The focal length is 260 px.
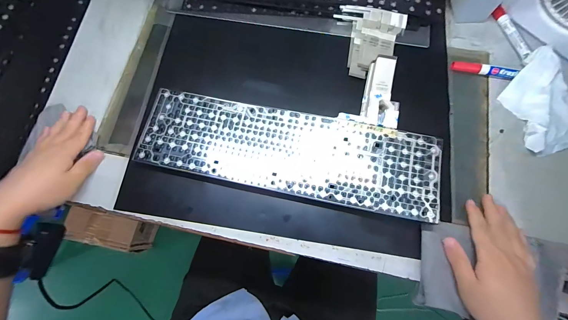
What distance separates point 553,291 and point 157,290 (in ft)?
4.145

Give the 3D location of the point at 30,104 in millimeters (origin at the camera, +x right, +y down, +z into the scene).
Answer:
(-407, -89, 413)

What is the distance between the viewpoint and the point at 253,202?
37.5cm

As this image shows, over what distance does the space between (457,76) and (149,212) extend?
53.1cm

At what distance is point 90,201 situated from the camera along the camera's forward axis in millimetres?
374

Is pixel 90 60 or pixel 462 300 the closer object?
pixel 462 300

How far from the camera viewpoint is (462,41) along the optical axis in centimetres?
44.9

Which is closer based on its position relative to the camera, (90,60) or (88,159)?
(88,159)

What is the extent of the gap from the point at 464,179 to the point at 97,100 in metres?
0.592

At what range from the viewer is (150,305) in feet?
3.616

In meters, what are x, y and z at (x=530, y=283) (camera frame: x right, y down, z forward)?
(0.303, 0.152, 0.316)

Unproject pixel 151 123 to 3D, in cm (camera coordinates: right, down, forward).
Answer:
(-20.1, -5.6, 39.2)

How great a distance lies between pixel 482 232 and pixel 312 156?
0.804ft

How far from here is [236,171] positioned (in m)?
0.365

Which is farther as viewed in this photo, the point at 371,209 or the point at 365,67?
the point at 365,67

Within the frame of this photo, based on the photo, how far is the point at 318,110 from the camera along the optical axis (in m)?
0.395

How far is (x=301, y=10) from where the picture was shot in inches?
17.96

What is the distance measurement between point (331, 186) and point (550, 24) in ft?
1.474

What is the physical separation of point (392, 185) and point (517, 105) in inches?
10.13

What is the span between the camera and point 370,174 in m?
0.360

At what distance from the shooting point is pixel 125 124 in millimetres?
411
